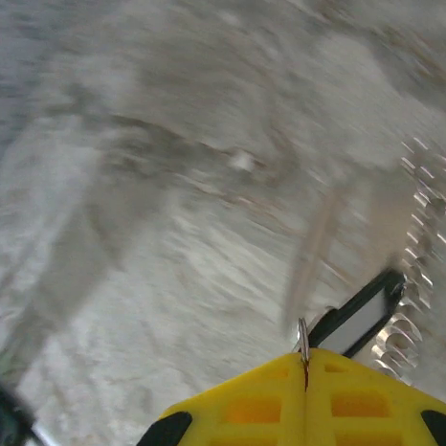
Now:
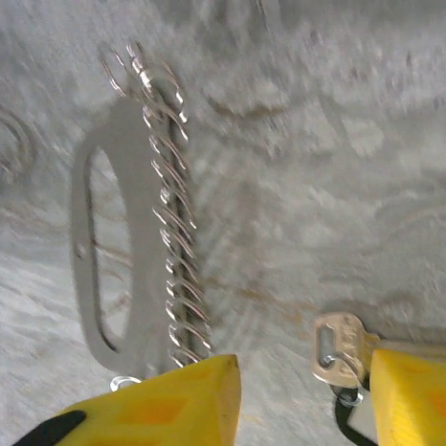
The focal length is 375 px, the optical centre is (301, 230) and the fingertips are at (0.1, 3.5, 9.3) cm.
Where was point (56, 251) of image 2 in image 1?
[280, 246]
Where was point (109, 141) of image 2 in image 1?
[369, 193]
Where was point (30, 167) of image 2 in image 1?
[281, 176]
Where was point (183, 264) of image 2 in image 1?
[413, 306]
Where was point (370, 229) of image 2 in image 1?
out of view
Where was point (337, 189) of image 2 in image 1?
out of view
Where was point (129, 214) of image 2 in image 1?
[366, 249]
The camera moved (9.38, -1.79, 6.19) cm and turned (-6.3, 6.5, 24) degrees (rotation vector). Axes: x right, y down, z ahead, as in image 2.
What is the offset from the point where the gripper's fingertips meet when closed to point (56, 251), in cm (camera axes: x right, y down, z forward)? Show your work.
Match in image 1: (280, 246)
Lens distortion: small
With the camera's turn undone = (280, 246) rotated by (6.3, -6.5, -24) degrees = (238, 222)
Shift in x = 238 - 56 = 182 px
Pixels from centre = 238 - 301 = -63 px
Depth = (focal length * move right - pixels from centre * move ahead) / shift = (375 * 9.38 - (-63) * 6.19) / 182 = (3517.5 - (-389.97)) / 182 = 3907.47 / 182 = 21.5 cm
Right of the camera: about -14.2 cm
Down from the camera: about 1.2 cm
Offset = (right, down, depth) - fingertips = (-14.2, 1.2, 21.5) - (0.1, 3.5, 9.3) = (-14.3, -2.3, 12.2) cm
Between the fingers? no
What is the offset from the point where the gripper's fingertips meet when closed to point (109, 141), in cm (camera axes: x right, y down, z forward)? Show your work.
Match in image 1: (369, 193)
Lens distortion: small
With the camera's turn undone = (369, 193) rotated by (6.3, -6.5, -24) degrees = (298, 136)
Shift in x = 298 - 109 = 189 px
Pixels from centre = 298 - 301 = -3 px
Depth = (focal length * move right - pixels from centre * move ahead) / shift = (375 * 9.38 - (-3) * 6.19) / 189 = (3517.5 - (-18.57)) / 189 = 3536.07 / 189 = 18.7 cm
Right of the camera = (x - centre x) * depth / focal length = (109 - 301) * 18.7 / 375 = -9.6 cm
Down from the camera = (y - centre y) * depth / focal length = (141 - 230) * 18.7 / 375 = -4.4 cm
Offset = (right, down, depth) - fingertips = (-9.6, -4.4, 18.7) - (0.1, 3.5, 9.3) = (-9.7, -7.9, 9.4) cm
Between the fingers? no
